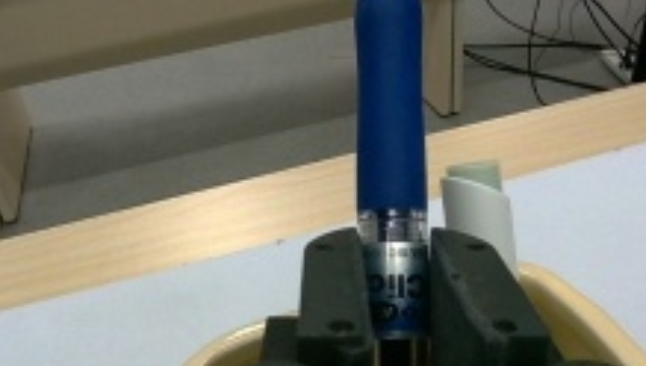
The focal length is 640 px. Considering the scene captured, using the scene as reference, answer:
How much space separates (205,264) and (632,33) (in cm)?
185.3

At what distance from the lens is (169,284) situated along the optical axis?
0.312 meters

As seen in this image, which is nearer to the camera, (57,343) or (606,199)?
(57,343)

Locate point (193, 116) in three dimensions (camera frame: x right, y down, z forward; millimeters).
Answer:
(-399, -202, 2021)

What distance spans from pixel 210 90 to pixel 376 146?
213.1cm

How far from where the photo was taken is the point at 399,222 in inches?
3.68

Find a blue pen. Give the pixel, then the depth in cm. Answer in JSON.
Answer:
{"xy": [390, 107], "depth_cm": 9.6}

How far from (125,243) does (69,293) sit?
0.232ft

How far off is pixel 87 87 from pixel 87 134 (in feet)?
1.205

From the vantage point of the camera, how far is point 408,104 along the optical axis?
0.316ft

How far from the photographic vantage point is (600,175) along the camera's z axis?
34.9 centimetres

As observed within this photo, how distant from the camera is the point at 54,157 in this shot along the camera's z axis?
1896 millimetres

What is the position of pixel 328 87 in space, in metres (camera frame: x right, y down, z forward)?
(0.021, -0.304, 2.091)

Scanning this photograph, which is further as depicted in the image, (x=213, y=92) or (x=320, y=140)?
(x=213, y=92)

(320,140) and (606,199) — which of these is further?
(320,140)

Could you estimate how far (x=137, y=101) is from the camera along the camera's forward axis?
7.078 ft

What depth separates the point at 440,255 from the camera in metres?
0.090

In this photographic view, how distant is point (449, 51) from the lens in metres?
1.705
